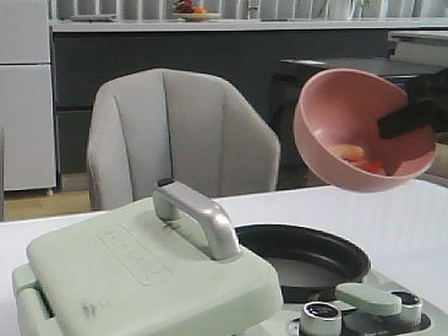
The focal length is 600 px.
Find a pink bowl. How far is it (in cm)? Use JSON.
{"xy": [342, 103], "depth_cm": 59.9}
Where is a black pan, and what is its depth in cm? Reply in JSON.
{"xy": [315, 260], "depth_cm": 66.9}
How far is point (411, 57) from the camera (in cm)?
250.5
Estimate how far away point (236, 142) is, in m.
1.48
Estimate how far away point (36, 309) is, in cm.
51.6
